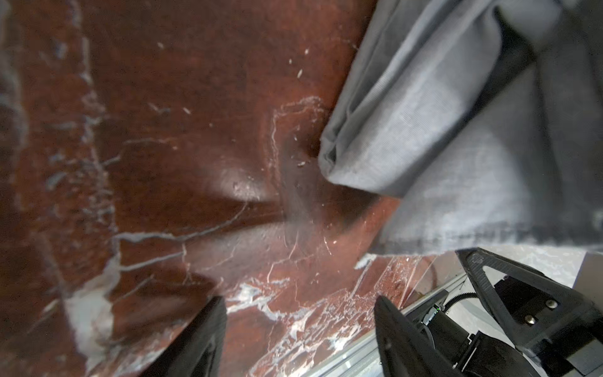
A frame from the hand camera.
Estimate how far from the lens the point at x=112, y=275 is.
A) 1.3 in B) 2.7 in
B)
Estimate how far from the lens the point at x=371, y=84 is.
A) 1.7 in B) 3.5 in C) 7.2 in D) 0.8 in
B)
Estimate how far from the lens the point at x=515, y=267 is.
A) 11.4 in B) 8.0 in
B)
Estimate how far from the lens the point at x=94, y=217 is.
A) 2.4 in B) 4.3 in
A)
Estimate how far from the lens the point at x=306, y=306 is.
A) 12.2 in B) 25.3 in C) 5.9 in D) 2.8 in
C)
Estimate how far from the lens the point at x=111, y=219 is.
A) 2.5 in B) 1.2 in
A)
